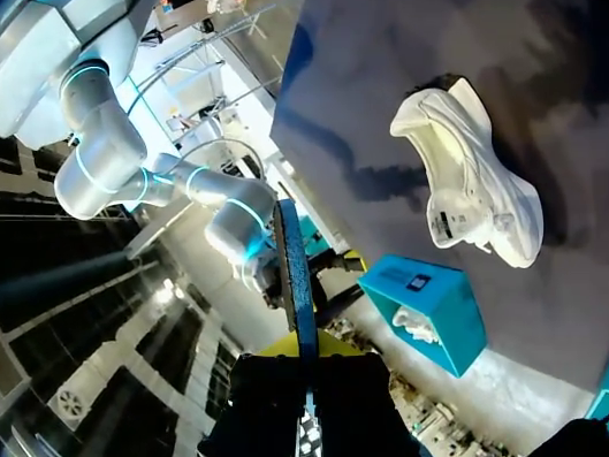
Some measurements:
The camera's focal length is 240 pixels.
<question>Let me know whether the white shoe at (470, 177) is farther from the camera than 310 mm. True or false?</question>
<answer>False</answer>
<question>Along the viewing direction, how far away is the spot at (382, 174)? Report lengths in millimeters.</question>
<answer>Measured from the camera, the spot at (382, 174) is 531 mm away.</answer>
<question>Farther one, the spot at (447, 318) or the spot at (210, 326)?</question>
<answer>Of the spot at (447, 318) and the spot at (210, 326), the more distant from the viewpoint is the spot at (210, 326).</answer>
<question>How far into the scene is the spot at (386, 33), counting from the camera? Report lengths in millimeters.</question>
<answer>In camera coordinates, the spot at (386, 33) has a depth of 255 mm.</answer>
